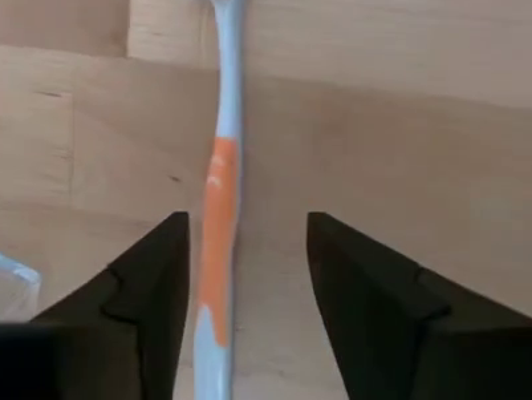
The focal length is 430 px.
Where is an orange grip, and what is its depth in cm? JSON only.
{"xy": [222, 181], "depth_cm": 12.1}
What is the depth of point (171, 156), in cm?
12.3
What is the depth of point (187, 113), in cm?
11.9
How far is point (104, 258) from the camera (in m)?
0.133
